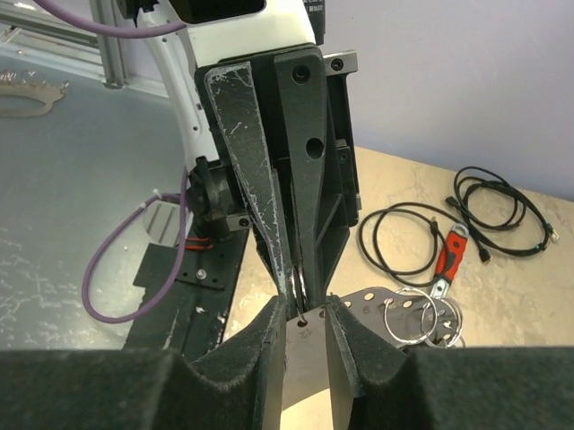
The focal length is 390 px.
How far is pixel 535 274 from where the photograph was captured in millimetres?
653

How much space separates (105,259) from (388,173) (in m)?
0.50

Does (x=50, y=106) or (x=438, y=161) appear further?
(x=438, y=161)

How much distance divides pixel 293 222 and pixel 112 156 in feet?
1.80

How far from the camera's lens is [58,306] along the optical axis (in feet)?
1.60

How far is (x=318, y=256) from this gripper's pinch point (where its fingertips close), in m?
0.03

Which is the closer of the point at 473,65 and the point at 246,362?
the point at 246,362

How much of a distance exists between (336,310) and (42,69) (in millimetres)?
815

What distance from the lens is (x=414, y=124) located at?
0.73m

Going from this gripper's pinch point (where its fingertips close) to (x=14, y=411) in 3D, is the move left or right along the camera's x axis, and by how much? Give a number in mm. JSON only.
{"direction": "left", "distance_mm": 29}

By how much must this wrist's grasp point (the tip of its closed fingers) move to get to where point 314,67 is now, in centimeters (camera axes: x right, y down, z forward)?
(0.5, -9.3, 2.3)

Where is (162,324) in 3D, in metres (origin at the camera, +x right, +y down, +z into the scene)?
(-0.155, 0.138, 0.496)

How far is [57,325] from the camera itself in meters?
0.47

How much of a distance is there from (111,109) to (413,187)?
0.56m

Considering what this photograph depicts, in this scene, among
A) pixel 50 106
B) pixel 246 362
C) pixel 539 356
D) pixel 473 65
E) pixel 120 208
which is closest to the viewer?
pixel 539 356

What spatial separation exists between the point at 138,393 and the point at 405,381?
0.077 feet

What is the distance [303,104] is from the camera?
0.568 ft

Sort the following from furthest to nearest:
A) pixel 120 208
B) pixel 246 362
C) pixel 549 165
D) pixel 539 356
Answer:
pixel 549 165
pixel 120 208
pixel 246 362
pixel 539 356

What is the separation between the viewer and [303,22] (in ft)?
0.61

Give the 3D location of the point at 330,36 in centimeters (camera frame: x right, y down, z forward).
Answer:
(7.1, -28.7, 62.3)

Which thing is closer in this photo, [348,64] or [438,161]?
[348,64]

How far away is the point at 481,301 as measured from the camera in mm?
601

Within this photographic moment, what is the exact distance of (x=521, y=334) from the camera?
0.58 m

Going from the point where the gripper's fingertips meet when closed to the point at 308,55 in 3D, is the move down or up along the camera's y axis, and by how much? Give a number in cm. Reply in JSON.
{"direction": "up", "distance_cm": 9.8}

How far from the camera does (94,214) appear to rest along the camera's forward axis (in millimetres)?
571

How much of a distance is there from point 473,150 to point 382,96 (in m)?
0.23

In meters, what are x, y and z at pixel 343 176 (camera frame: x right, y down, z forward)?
(0.030, -0.020, 0.209)
